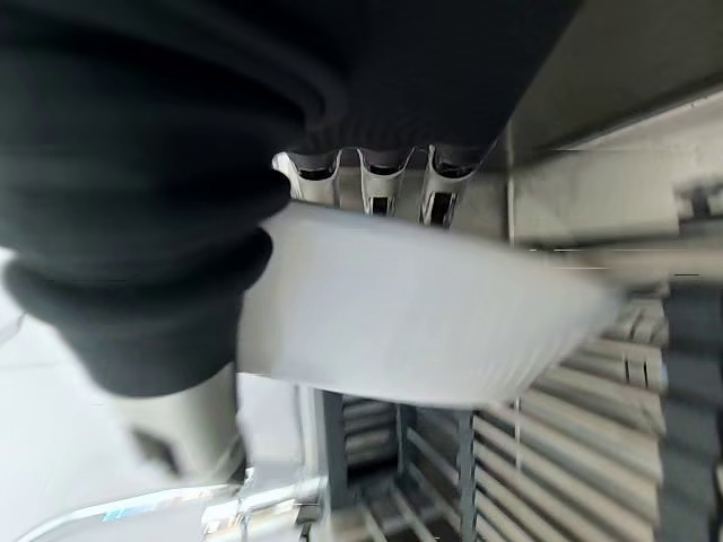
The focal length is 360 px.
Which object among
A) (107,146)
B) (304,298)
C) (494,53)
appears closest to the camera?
(107,146)

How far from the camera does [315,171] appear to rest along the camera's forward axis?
0.134m

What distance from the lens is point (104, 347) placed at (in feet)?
0.178

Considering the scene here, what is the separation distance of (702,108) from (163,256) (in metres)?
0.259

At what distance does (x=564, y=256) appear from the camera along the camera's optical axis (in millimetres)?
100

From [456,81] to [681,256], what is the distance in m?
0.066

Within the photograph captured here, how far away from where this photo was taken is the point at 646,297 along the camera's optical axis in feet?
0.339

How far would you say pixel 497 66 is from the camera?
0.229 feet

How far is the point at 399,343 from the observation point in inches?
4.00

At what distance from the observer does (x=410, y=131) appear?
90mm

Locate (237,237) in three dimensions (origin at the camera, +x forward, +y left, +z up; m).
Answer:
(0.061, 0.018, 0.009)

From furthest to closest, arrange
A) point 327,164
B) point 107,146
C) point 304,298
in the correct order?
point 327,164 > point 304,298 > point 107,146

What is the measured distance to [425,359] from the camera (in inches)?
4.13

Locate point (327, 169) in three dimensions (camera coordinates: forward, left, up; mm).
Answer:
(136, 7, 46)

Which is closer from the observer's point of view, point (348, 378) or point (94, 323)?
point (94, 323)

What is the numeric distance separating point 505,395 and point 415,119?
3.55 inches

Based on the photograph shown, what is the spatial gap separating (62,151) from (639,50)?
0.185 meters

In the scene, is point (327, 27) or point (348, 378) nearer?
point (327, 27)

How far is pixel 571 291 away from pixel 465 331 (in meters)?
0.032

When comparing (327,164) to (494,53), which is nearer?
(494,53)

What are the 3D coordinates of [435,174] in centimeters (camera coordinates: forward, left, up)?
(13.8, -3.5, 4.5)

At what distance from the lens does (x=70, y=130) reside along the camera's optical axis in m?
0.039

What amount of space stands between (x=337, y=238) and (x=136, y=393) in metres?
0.052
